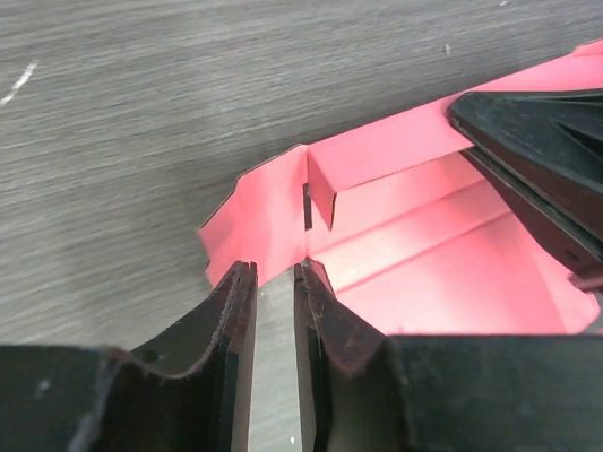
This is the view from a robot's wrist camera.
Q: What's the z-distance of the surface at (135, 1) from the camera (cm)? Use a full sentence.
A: The surface at (135, 1) lies at roughly 20.0 centimetres from the camera.
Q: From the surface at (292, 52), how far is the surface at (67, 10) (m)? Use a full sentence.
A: From the surface at (292, 52) to the surface at (67, 10) it is 0.105 metres.
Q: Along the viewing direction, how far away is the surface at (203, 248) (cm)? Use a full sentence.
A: The surface at (203, 248) appears at a camera distance of 21.2 centimetres.
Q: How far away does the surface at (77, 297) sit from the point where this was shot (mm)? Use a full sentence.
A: Seen from the camera, the surface at (77, 297) lies at a depth of 198 millimetres.
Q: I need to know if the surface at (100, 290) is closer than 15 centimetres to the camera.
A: No.
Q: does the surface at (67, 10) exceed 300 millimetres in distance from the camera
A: No.
